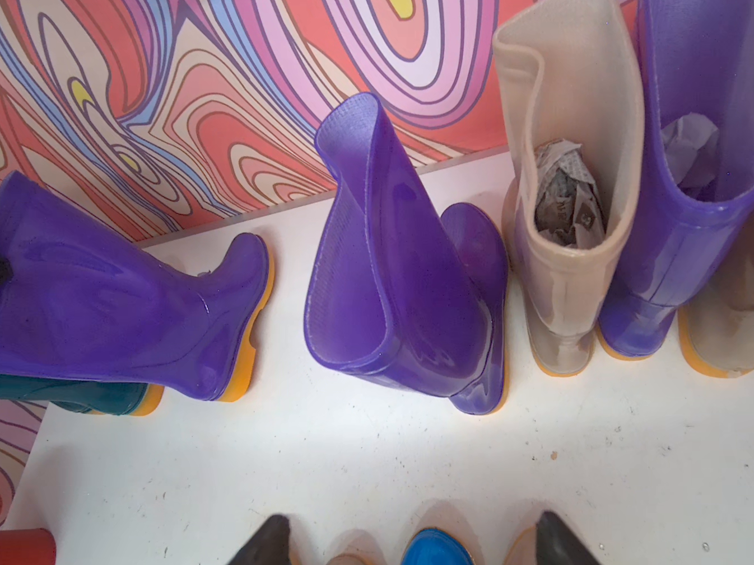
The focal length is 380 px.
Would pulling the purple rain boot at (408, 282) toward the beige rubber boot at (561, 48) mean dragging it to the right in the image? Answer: yes
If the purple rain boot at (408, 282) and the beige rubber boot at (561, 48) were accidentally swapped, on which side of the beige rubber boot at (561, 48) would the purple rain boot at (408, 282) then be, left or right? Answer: right
